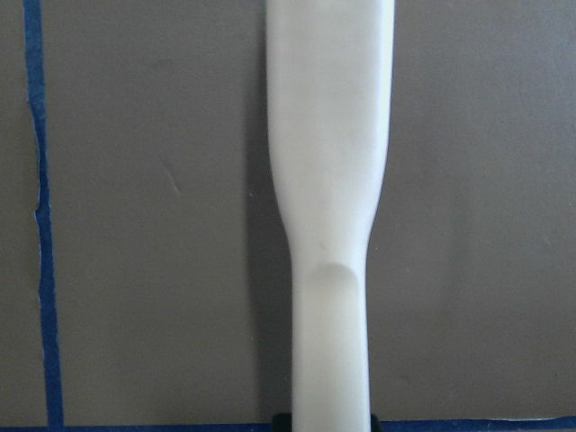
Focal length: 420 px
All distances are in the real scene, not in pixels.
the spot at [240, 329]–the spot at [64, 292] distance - 0.111 meters
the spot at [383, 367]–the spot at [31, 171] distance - 0.251 meters
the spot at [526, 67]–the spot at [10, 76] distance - 0.304 meters
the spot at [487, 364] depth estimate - 0.279 meters
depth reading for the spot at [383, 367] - 0.275 meters
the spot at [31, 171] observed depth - 0.245 meters
